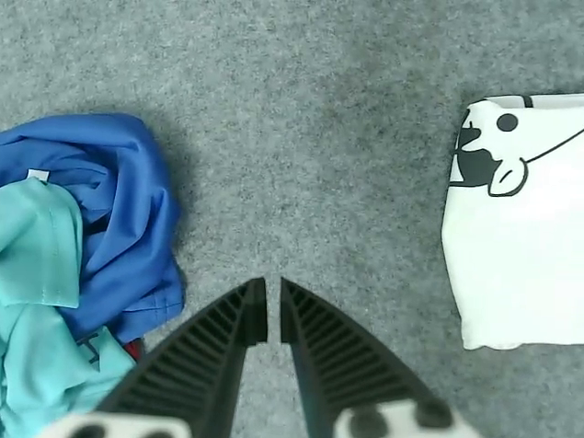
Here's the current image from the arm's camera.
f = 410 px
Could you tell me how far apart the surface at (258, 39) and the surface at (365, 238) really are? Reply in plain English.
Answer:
Looks like 149 millimetres.
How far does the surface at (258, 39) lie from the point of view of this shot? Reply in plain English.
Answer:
It's 275 millimetres away.
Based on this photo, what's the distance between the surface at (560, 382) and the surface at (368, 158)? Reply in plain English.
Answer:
~183 millimetres
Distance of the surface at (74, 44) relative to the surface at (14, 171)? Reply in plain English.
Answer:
About 95 millimetres, straight-line.
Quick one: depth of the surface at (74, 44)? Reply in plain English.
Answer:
I'd say 285 millimetres.
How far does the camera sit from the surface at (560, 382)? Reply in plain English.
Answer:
Roughly 257 millimetres from the viewpoint.
